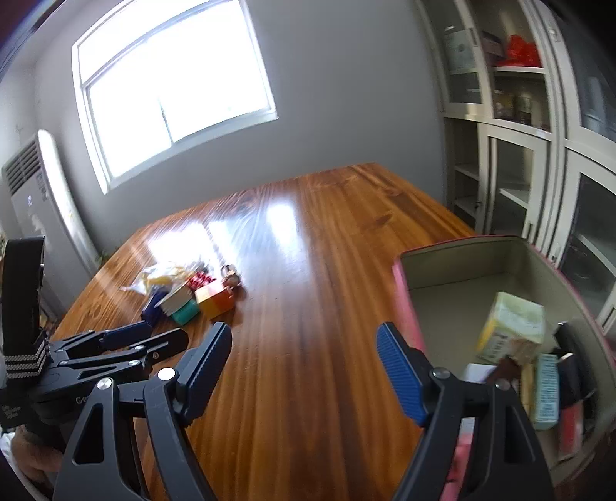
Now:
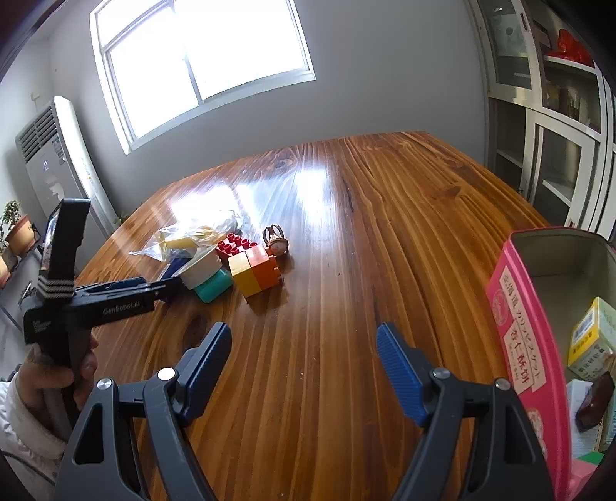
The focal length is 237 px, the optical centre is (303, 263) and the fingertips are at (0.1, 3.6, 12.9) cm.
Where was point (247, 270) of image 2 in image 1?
[208, 299]
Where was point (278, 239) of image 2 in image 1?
[232, 275]
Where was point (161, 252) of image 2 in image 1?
[145, 288]
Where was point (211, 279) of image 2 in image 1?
[184, 307]
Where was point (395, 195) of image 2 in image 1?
[331, 230]
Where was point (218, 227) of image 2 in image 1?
[188, 267]
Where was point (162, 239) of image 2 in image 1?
[145, 278]
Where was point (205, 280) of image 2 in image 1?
[180, 308]
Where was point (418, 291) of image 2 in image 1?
[334, 308]
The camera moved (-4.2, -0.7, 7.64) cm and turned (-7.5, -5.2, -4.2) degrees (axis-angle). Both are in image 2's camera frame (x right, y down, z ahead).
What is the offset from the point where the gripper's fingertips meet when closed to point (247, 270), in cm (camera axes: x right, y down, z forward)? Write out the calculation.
Match in image 1: (208, 299)
Lens distortion: too large to triangulate
Estimated depth ≈ 21.1 cm
Right of the camera = (x - centre x) · depth / focal length = (247 - 303) · 21.1 / 237 = -5.0 cm
Down from the camera = (y - centre y) · depth / focal length = (270 - 263) · 21.1 / 237 = 0.6 cm
Offset = (right, down, depth) - fingertips = (-5.0, 0.6, 21.1) - (0.1, 3.6, 12.9) = (-5.1, -3.0, 8.2) cm
Between the fingers? no
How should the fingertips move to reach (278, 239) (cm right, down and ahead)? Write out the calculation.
Match in image 1: (232, 275)
Lens distortion: too large to triangulate
Estimated depth ≈ 25.0 cm
Right of the camera = (x - centre x) · depth / focal length = (278 - 303) · 25.0 / 237 = -2.6 cm
Down from the camera = (y - centre y) · depth / focal length = (239 - 263) · 25.0 / 237 = -2.5 cm
Offset = (right, down, depth) - fingertips = (-2.6, -2.5, 25.0) - (0.1, 3.6, 12.9) = (-2.7, -6.1, 12.1) cm
Between the fingers? no
